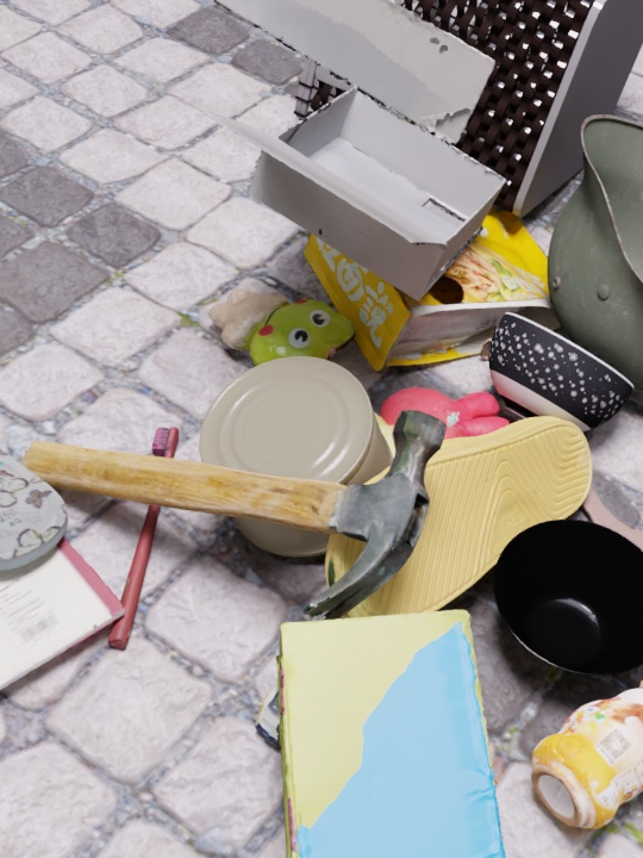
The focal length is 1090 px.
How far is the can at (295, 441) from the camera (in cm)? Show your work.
Opposite edges: (352, 373), (237, 528)
Actual size ~ 13.8 cm
Size in the image = sqrt((352 - 237)**2 + (528 - 373)**2) = 193 px
Depth = focal length * actual size / size in the image = 1090 * 13.8 / 193 = 77.9 cm
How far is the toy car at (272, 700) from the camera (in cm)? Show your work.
Opposite edges: (314, 617), (265, 743)
Actual size ~ 8.8 cm
Size in the image = sqrt((314 - 265)**2 + (743 - 617)**2) = 135 px
Depth = focal length * actual size / size in the image = 1090 * 8.8 / 135 = 71.1 cm
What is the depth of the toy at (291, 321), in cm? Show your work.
Opposite edges: (208, 310), (351, 339)
Actual size ~ 12.2 cm
Size in the image = sqrt((351 - 208)**2 + (339 - 310)**2) = 146 px
Depth = focal length * actual size / size in the image = 1090 * 12.2 / 146 = 91.1 cm
